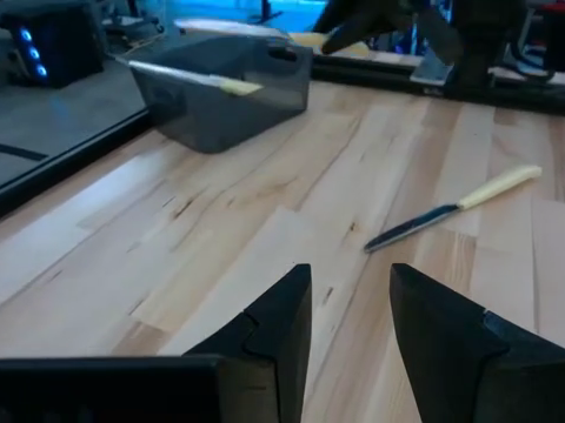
Q1. Which of these is closer to the viewer: the point at (184, 286) or the point at (547, 156)?
A1. The point at (184, 286)

Q2. If you measured straight from the point at (154, 216) to the point at (223, 119) with a ruler, what would you get? Roughly is fine. Say it as you would aloud.
A2. Five inches

Q3. Tell me the distance between the camera and the point at (154, 216). Roughly is fine. Say it as you would aloud.
A3. Fourteen inches

Q4. How far from the camera would you say the point at (492, 76) is? Roughly is fine. Say it as you would aloud.
A4. Twenty inches

